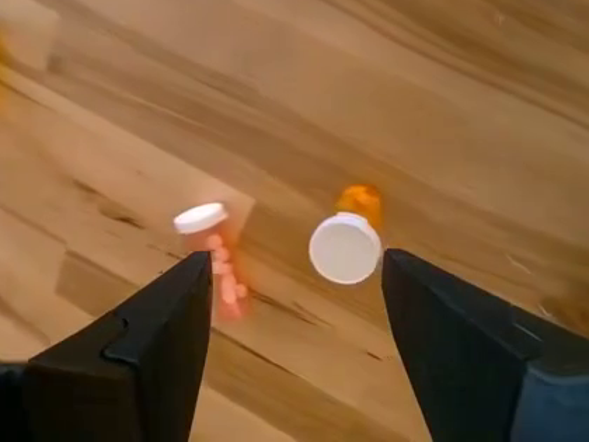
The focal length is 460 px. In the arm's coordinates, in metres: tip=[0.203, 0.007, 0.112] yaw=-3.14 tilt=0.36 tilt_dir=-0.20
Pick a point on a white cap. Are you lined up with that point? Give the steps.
White cap: at (344, 244)
Going straight down, the gripper lands at: (372, 158)
Error right in the picture ≈ -0.001 m
Error up in the picture ≈ -0.020 m
Picture right, in the arm's axes = (cos(yaw), sin(yaw)) = (cos(-3.14), sin(-3.14)) = (-1.000, -0.002)
Picture up, in the arm's axes = (-sin(yaw), cos(yaw)) = (0.002, -1.000)
Move = error right × picture right + error up × picture up = -0.001 × (-1.000, -0.002) + (-0.020) × (0.002, -1.000) = (0.001, 0.020) m
New position = tip + move = (0.203, 0.007) + (0.001, 0.020) = (0.204, 0.027) m
Length of the move = √(0.001² + 0.020²) = 0.02002 m
Lined up (within 0.02 m)? 0.02002 ≥ 0.02, so no
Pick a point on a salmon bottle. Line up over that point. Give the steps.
Salmon bottle: at (201, 222)
Going straight down, the gripper lands at: (372, 158)
Error right in the picture ≈ -0.082 m
Error up in the picture ≈ -0.036 m
Picture right, in the arm's axes = (cos(yaw), sin(yaw)) = (cos(-3.14), sin(-3.14)) = (-1.000, -0.002)
Picture up, in the arm's axes = (-sin(yaw), cos(yaw)) = (0.002, -1.000)
Move = error right × picture right + error up × picture up = -0.082 × (-1.000, -0.002) + (-0.036) × (0.002, -1.000) = (0.082, 0.036) m
New position = tip + move = (0.203, 0.007) + (0.082, 0.036) = (0.285, 0.043) m
Length of the move = √(0.082² + 0.036²) = 0.090 m
Lined up before the move (within 0.02 m)? 0.090 ≥ 0.02, so no
